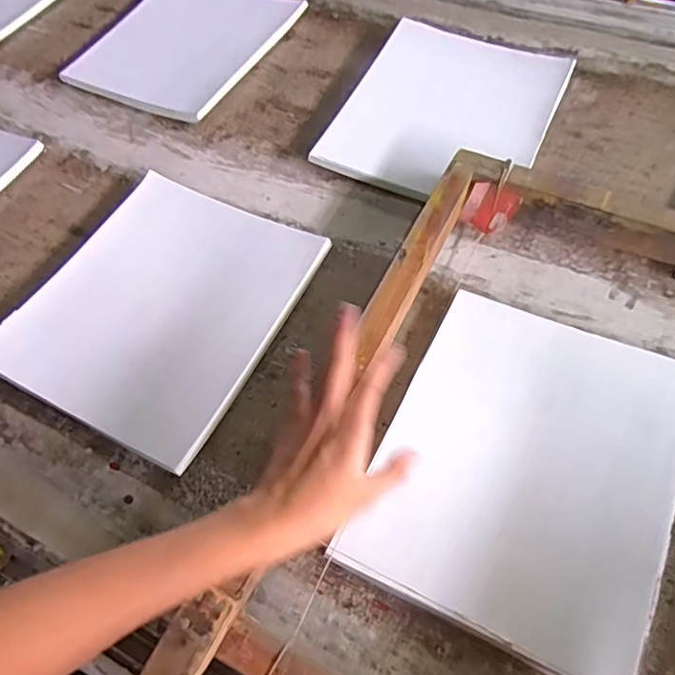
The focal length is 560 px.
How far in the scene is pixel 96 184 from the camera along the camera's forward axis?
655 mm

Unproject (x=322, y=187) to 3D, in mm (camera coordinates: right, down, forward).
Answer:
(-17, -170, 642)

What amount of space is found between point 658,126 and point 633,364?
33.6 centimetres

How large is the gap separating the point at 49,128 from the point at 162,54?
185 millimetres

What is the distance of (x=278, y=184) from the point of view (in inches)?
25.42

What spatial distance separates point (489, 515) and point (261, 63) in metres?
0.640

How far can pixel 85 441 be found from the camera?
0.487 m

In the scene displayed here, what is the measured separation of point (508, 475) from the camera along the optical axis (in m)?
0.462

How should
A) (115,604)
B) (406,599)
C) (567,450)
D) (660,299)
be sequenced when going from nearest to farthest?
(115,604), (406,599), (567,450), (660,299)

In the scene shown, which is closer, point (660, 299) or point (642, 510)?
point (642, 510)

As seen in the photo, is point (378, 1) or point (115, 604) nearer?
point (115, 604)

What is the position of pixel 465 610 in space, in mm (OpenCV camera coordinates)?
(91, 196, 407)

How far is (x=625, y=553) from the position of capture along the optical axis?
0.418 m

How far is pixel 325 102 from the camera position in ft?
2.326

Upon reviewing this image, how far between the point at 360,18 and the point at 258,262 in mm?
464

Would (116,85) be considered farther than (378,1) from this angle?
No

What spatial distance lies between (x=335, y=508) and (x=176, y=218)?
362 millimetres

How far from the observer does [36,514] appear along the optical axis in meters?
0.455

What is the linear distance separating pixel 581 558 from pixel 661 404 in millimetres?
143

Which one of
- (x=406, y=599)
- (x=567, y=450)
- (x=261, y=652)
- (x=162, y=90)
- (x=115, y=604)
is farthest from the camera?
(x=162, y=90)

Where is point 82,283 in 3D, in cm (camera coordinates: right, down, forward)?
(-25.6, -5.4, 55.4)

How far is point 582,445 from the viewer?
46.3cm

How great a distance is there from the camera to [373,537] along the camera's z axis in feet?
1.409
